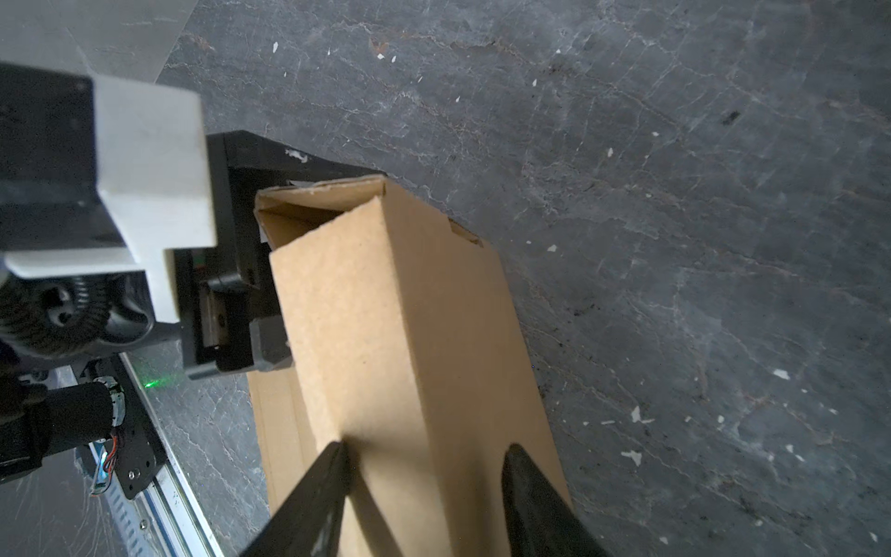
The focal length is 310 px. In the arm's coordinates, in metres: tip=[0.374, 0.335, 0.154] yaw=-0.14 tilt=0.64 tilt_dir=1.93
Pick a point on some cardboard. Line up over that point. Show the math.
Cardboard: at (409, 379)
Spot straight below the gripper: (423, 457)
Gap right in the image ≈ 0.002 m
Gap up in the image ≈ 0.024 m
Image right, in the arm's axes = (cos(yaw), sin(yaw)) = (cos(-0.14), sin(-0.14)) = (0.990, -0.140)
Image up, in the arm's axes = (-sin(yaw), cos(yaw)) = (0.140, 0.990)
Move = gap right · image right + gap up · image up = 0.002 · (0.990, -0.140) + 0.024 · (0.140, 0.990) = (0.005, 0.023) m
New position = tip + move = (0.374, 0.335) + (0.005, 0.023) = (0.379, 0.358) m
Distance to move = √(0.005² + 0.023²) = 0.024 m
Already lined up (within 0.02 m)? 0.024 ≥ 0.02, so no
